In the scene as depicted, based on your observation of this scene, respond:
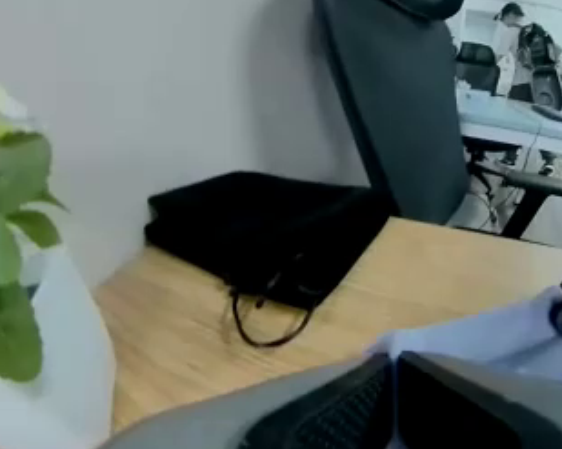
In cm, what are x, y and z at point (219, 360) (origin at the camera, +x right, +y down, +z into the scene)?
(-3.5, 6.9, 14.0)

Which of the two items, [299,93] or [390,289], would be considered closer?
[390,289]

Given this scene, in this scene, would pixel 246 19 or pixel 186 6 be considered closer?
pixel 186 6

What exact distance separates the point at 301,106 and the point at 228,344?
1.044 ft

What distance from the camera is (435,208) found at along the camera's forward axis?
1.360ft

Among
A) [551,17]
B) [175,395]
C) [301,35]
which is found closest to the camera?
[175,395]

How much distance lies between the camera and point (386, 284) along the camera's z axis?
16.1 cm

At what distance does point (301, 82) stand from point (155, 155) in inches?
8.62

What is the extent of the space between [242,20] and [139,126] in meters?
0.149

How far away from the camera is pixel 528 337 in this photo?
9.1cm

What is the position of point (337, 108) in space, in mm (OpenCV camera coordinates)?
(84, -193, 430)

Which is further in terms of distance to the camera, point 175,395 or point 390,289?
point 390,289

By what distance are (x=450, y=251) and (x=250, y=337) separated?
0.147 m

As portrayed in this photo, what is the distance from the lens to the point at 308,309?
0.155 m

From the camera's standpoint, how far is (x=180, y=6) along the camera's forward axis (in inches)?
7.97

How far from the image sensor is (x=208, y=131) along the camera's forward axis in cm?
26.9

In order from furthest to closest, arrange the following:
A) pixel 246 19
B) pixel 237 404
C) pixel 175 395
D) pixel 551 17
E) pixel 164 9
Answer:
pixel 551 17 > pixel 246 19 > pixel 164 9 > pixel 175 395 > pixel 237 404

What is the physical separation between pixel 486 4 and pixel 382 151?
4.953 metres

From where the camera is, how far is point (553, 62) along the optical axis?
4.512 ft

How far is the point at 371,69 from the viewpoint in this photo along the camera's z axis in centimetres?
27.4

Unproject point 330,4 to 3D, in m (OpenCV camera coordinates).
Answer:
(0.032, -0.214, 0.226)

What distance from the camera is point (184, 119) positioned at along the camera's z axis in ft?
0.803

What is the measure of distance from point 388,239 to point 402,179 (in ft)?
0.527
